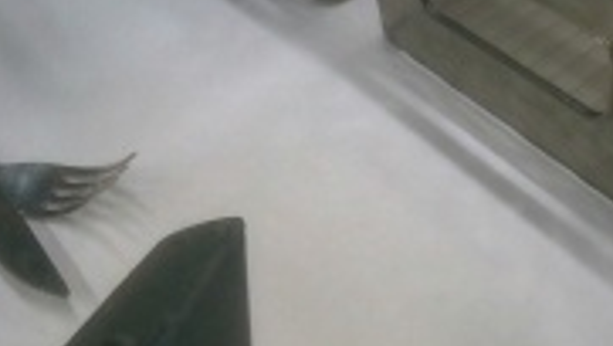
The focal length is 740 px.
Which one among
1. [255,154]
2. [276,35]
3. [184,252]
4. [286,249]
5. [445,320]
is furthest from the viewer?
[276,35]

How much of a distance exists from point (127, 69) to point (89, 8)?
53 millimetres

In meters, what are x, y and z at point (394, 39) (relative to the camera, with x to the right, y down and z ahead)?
(0.035, -0.052, 0.288)

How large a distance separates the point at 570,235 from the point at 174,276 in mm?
166

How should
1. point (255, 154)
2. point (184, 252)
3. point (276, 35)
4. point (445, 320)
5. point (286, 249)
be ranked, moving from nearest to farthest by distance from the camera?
point (184, 252) → point (445, 320) → point (286, 249) → point (255, 154) → point (276, 35)

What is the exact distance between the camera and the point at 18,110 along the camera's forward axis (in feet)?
1.02

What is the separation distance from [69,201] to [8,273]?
0.03 metres

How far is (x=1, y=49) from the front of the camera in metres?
0.34

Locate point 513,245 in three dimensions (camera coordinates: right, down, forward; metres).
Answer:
(0.064, 0.023, 0.221)

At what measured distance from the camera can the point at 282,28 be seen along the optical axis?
315 mm

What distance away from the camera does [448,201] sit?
0.781ft

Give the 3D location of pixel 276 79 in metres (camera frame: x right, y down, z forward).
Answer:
(-0.011, -0.036, 0.295)

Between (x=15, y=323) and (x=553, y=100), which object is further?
(x=15, y=323)

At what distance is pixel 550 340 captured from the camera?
19.8 cm

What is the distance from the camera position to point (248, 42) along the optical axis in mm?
313

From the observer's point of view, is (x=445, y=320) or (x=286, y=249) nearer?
(x=445, y=320)

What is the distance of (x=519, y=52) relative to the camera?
0.27m

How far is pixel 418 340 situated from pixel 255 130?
0.352 feet

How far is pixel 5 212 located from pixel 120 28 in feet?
0.34

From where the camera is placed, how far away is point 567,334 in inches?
7.80

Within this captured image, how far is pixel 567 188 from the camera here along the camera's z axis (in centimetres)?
23.1

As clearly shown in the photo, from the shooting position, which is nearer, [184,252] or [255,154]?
[184,252]

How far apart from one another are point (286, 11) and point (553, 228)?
15.6 centimetres
